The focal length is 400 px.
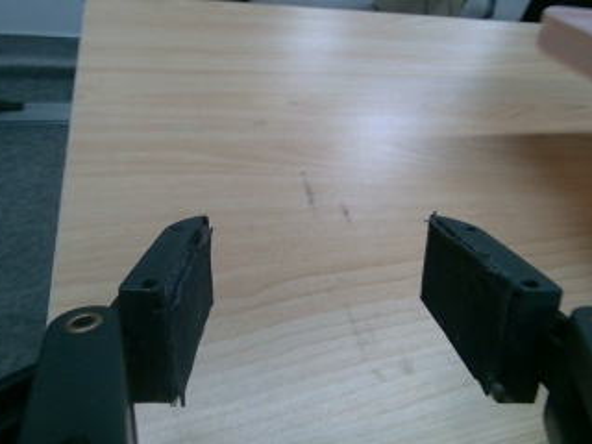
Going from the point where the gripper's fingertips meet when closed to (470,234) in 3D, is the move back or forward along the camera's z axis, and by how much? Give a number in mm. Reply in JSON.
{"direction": "back", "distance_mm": 24}

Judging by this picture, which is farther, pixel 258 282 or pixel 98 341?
pixel 258 282

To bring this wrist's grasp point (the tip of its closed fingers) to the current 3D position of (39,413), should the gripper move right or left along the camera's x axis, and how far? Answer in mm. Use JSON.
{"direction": "left", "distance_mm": 35}

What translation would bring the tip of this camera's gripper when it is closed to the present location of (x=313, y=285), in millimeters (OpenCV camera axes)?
(6, 28, 109)

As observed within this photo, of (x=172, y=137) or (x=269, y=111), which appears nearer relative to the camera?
(x=172, y=137)

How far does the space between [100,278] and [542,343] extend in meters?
0.192

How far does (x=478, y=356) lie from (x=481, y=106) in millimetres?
365

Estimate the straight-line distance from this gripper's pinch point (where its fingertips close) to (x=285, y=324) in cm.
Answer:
10.1

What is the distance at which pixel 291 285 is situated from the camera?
22.0 cm

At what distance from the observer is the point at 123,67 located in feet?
1.047

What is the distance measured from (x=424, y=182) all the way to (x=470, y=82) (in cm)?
18.4

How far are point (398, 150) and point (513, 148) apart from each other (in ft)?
0.366

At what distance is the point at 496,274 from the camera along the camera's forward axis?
0.075m

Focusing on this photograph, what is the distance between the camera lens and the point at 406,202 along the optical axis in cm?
28.1

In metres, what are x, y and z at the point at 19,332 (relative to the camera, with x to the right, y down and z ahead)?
(-0.574, 0.229, 0.799)

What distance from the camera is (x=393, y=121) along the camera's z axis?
1.128ft

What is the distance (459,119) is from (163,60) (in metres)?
0.265

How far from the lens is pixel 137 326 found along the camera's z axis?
0.068 meters

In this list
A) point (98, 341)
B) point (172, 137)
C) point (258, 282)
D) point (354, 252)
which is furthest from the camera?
point (172, 137)

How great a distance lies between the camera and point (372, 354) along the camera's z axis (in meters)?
0.203

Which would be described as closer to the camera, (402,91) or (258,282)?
(258,282)

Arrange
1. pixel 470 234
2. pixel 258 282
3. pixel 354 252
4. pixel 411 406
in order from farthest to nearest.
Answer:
pixel 354 252 > pixel 258 282 > pixel 411 406 > pixel 470 234

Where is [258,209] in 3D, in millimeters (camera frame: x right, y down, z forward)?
(-24, -7, 249)

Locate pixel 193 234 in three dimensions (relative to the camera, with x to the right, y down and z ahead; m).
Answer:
(-0.023, 0.003, 0.087)

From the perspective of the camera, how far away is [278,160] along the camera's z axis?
283mm

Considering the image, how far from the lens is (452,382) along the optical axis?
0.203m

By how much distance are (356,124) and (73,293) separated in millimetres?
239
